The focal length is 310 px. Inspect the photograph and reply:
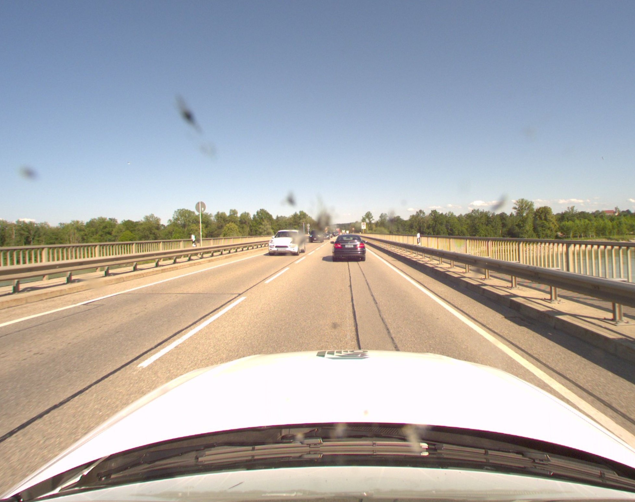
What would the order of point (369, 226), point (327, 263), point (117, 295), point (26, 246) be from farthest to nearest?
1. point (369, 226)
2. point (327, 263)
3. point (26, 246)
4. point (117, 295)

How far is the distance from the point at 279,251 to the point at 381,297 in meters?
14.0

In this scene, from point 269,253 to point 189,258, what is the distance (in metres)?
7.50

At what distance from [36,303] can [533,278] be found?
1010 cm

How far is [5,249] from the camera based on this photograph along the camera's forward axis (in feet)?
27.8

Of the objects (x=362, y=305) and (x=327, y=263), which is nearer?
(x=362, y=305)

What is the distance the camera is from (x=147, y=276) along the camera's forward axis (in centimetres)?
1122

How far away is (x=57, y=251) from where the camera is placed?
994 centimetres

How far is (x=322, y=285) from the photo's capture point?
28.8 feet

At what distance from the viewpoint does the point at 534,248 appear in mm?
7776

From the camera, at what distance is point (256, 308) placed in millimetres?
6454

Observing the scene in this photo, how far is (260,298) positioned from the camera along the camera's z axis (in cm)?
724

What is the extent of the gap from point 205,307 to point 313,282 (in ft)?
11.6

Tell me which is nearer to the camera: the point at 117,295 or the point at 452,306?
the point at 452,306

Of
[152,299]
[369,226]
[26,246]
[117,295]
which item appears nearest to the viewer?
[152,299]

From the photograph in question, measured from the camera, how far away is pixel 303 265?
45.7ft

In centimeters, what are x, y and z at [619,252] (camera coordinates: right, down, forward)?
(530, 3, 518)

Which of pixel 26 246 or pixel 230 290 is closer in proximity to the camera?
pixel 230 290

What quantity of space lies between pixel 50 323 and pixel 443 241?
14.4 meters

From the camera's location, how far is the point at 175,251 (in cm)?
1371

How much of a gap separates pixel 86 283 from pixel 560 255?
474 inches

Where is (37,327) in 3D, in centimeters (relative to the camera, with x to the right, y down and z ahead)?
(-449, 121, 548)

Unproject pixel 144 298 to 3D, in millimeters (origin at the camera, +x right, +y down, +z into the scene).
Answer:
(-3911, 1058, 7520)
